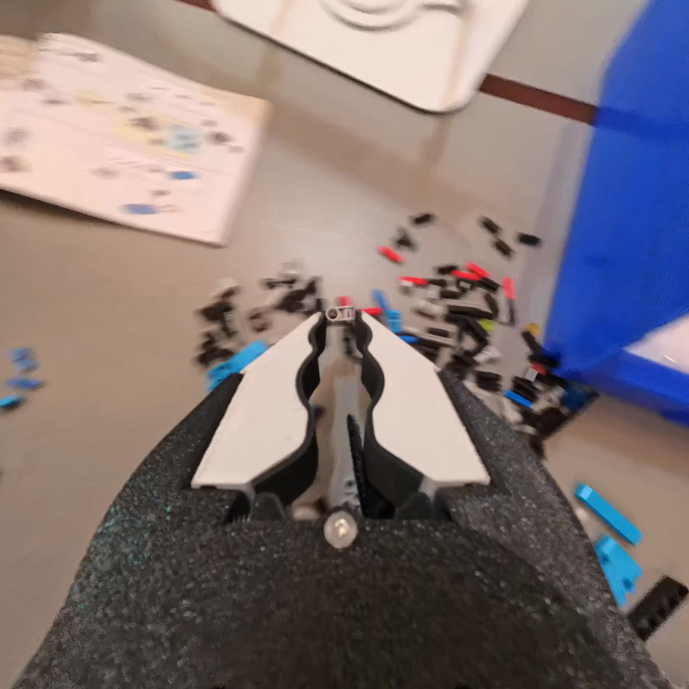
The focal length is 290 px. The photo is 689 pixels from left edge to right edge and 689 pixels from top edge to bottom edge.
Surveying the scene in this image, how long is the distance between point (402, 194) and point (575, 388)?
0.578 feet

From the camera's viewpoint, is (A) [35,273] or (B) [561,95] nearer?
(A) [35,273]

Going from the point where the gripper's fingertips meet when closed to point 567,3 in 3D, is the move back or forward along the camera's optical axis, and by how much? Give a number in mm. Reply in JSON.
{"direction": "forward", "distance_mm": 98}

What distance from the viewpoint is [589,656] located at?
38 mm

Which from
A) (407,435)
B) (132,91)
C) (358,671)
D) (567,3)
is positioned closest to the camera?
(358,671)

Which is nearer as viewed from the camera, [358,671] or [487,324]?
[358,671]

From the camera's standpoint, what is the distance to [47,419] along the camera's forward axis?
179 mm

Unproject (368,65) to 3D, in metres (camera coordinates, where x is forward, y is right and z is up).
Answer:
(0.231, 0.019, 0.223)

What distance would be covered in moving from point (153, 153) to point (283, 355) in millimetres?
215

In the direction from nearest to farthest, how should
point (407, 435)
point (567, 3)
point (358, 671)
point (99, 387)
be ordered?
1. point (358, 671)
2. point (407, 435)
3. point (99, 387)
4. point (567, 3)

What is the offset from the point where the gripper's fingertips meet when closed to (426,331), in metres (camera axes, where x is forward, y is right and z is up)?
(0.041, 0.055, -0.007)

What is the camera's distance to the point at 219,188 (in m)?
0.21

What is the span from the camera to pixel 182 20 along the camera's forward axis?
240mm

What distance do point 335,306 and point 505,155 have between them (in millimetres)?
176

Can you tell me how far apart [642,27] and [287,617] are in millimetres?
366

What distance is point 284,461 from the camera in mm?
67

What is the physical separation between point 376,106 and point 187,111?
0.477ft

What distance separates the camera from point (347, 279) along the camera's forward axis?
0.656 ft

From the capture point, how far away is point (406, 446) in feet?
0.23

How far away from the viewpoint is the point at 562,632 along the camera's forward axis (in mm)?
40

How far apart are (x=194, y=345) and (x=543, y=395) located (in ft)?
0.74

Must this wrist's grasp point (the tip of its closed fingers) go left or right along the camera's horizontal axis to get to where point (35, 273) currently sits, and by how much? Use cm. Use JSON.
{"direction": "left", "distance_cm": 20.9}

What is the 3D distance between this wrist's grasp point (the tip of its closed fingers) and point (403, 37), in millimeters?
255

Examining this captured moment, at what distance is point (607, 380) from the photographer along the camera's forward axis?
5.66 inches

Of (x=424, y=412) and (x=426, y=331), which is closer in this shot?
(x=424, y=412)

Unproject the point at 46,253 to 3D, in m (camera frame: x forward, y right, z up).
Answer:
(0.199, -0.205, 0.063)

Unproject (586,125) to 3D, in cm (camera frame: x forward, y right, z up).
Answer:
(22.7, 19.0, 17.2)
